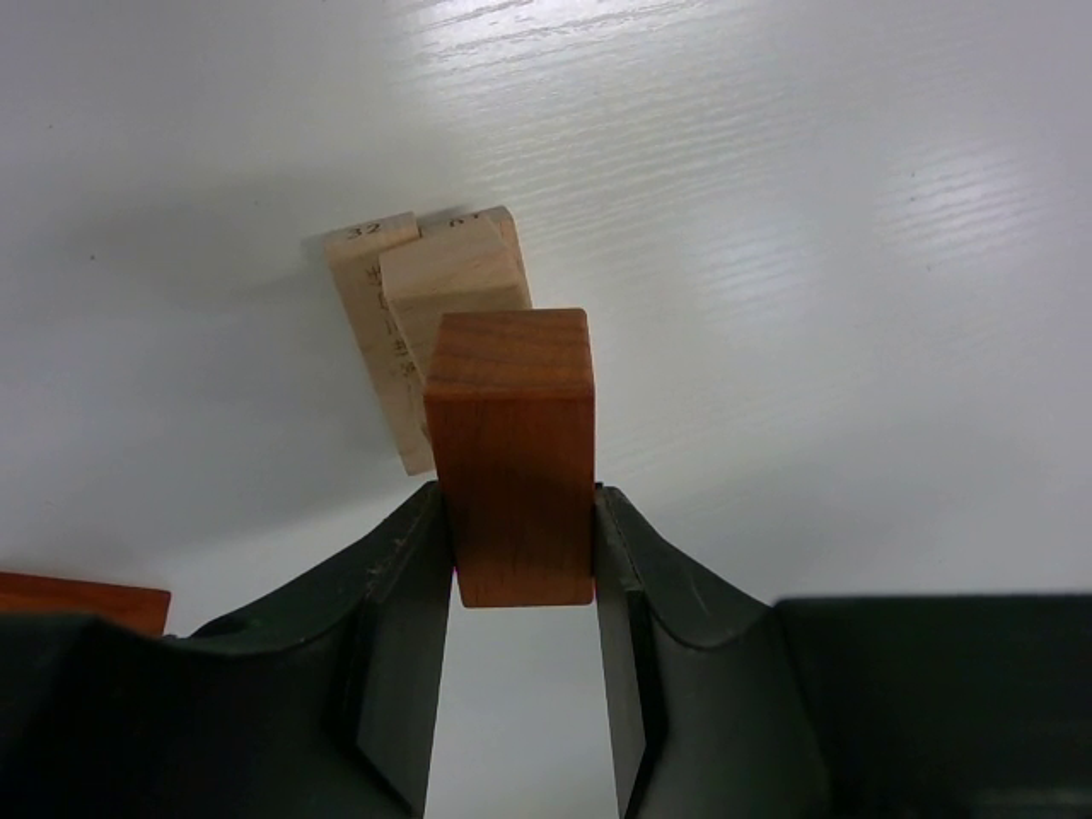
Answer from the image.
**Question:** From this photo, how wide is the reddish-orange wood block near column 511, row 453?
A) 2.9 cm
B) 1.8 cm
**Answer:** A) 2.9 cm

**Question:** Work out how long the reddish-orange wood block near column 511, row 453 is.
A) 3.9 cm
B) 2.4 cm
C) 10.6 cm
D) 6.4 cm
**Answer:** D) 6.4 cm

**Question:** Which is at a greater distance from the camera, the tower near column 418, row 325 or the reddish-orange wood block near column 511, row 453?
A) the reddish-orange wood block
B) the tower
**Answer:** B) the tower

